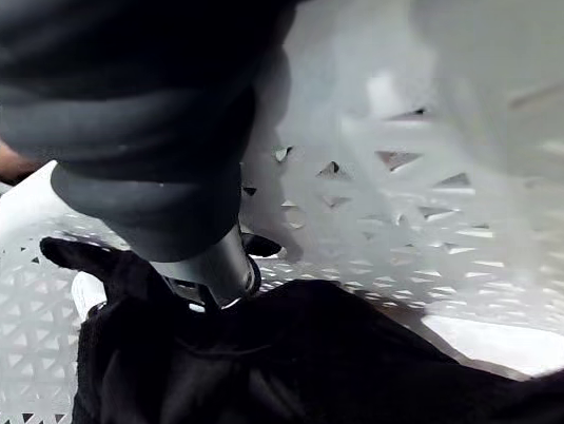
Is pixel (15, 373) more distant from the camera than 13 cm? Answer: Yes
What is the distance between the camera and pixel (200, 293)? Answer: About 9.9 cm
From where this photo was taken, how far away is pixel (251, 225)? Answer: About 10.4 cm
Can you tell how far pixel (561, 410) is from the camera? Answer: About 10.1 cm
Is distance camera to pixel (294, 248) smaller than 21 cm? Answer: Yes
